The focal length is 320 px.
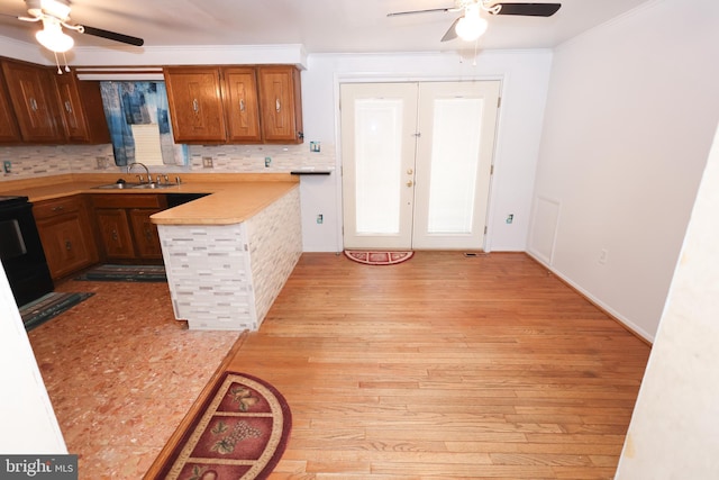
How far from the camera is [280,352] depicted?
2.29 metres

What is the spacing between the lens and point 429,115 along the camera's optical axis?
151 inches

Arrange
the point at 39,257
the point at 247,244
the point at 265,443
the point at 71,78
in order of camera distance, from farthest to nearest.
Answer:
1. the point at 71,78
2. the point at 39,257
3. the point at 247,244
4. the point at 265,443

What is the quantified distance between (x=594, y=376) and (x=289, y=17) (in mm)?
3488

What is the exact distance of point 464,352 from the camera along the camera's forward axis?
2277 mm

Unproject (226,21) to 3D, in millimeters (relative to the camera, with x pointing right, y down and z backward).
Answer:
(-1137, -1861, -2703)

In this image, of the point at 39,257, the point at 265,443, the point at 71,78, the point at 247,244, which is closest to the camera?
the point at 265,443

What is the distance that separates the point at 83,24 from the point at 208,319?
9.44ft

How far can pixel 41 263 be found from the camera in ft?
9.78

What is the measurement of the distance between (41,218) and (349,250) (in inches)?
127

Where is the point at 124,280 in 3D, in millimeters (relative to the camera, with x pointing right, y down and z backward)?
(-2515, 432, -3383)

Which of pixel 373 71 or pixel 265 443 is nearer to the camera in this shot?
pixel 265 443

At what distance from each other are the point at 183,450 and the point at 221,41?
352 cm

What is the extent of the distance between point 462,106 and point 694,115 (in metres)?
2.15

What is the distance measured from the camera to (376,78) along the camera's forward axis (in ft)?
12.3

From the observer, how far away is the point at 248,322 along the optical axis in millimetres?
2521

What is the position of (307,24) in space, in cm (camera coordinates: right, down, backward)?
(-46, -189, -277)

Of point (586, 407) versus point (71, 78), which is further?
point (71, 78)

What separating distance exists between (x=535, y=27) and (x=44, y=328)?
492 cm

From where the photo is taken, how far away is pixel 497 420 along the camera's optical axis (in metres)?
1.73

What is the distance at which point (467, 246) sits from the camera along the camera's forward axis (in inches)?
168

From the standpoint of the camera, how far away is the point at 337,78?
3.74 m

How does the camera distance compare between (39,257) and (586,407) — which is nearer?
(586,407)
